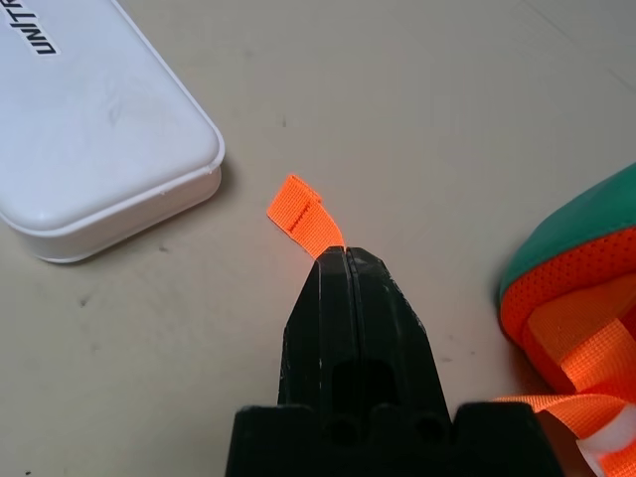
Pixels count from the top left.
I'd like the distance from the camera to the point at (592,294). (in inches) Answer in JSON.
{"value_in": 5.6}
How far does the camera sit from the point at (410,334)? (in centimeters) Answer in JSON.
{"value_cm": 8.4}
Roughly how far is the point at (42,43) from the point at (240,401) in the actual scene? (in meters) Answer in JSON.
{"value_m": 0.180}
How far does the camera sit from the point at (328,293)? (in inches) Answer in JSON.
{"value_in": 3.7}
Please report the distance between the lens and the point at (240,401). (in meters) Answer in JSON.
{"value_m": 0.146}
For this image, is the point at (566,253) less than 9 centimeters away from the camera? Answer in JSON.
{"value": false}
